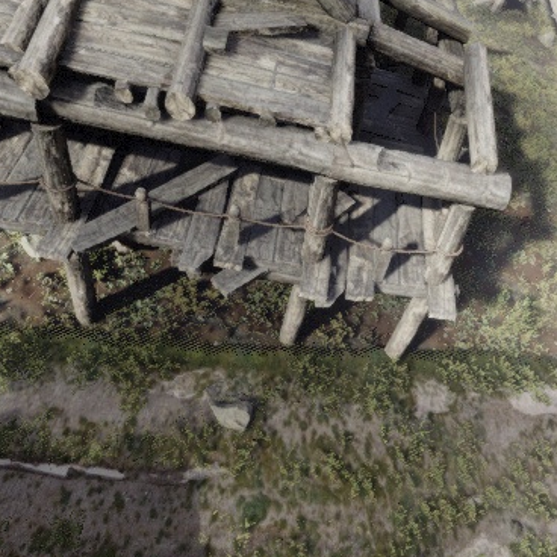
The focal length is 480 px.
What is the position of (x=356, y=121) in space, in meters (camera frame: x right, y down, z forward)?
(1.51, -2.95, 9.10)

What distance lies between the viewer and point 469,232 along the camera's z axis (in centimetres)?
1390

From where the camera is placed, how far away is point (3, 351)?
9.63 meters

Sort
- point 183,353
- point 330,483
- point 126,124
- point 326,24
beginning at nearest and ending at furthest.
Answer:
point 126,124, point 326,24, point 330,483, point 183,353

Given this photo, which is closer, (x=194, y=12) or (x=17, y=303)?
(x=194, y=12)

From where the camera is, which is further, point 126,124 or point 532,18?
point 532,18

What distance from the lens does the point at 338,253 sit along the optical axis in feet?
30.4

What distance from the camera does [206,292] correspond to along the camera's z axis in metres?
11.3

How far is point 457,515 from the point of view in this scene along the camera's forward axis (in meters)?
8.90

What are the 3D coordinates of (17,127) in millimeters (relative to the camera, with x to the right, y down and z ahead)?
(-4838, -2819, 9689)

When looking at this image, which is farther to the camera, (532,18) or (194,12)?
(532,18)

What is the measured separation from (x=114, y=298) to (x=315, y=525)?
20.9ft

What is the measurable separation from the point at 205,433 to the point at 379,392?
12.1 feet

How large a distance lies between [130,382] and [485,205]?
738 centimetres

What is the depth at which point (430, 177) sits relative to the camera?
7.34 m

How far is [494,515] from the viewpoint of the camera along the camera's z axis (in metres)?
9.07

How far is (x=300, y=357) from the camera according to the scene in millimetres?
10701

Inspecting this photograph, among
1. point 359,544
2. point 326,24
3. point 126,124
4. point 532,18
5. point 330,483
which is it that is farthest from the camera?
point 532,18

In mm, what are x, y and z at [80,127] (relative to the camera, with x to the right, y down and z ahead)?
(-3692, -2854, 9687)

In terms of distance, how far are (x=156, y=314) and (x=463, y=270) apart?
821cm

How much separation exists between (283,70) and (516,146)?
12726 millimetres

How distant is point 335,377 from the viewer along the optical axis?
1047cm

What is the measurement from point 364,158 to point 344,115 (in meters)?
0.69
